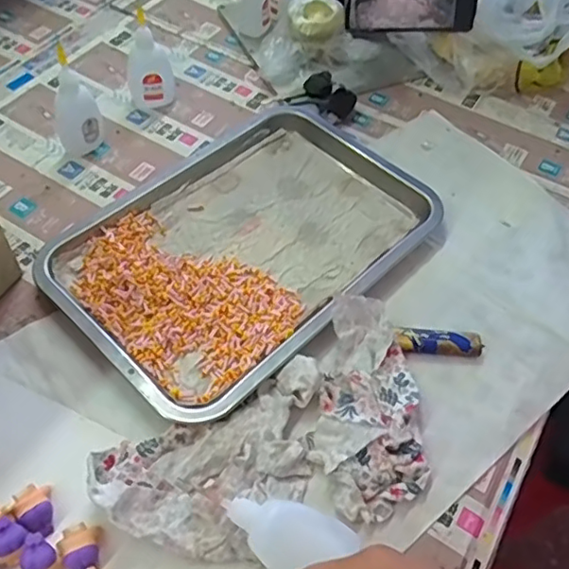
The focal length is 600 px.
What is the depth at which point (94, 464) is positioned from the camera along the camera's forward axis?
1.244ft

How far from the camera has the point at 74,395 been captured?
437 mm

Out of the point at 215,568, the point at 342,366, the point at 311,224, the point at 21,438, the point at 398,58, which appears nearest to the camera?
the point at 215,568

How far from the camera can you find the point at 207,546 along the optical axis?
1.202 feet

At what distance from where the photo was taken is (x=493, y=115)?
64.3 centimetres

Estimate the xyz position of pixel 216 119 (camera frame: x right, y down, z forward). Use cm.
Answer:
(-7.0, -17.0, 61.9)

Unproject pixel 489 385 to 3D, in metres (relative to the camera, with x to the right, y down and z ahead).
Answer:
(0.154, 0.076, 0.450)

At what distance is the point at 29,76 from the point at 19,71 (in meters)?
0.015

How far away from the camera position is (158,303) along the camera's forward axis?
0.464 metres

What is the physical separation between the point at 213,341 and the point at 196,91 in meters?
0.319

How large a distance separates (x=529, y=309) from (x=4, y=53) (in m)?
0.608

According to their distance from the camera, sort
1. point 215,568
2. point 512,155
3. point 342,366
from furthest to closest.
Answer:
point 512,155, point 342,366, point 215,568

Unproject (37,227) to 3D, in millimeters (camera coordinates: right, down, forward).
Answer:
(-216, -50, 524)

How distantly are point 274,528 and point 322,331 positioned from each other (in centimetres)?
15.1

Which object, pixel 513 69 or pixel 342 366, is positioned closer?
pixel 342 366

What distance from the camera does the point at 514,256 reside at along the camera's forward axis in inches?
20.59

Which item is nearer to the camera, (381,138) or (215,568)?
(215,568)

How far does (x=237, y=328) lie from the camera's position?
0.464m

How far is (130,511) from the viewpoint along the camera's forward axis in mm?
365

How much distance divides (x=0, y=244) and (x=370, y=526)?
1.103 ft

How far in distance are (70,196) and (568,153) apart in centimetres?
49.2

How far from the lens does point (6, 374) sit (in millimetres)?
437

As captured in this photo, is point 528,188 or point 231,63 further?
point 231,63
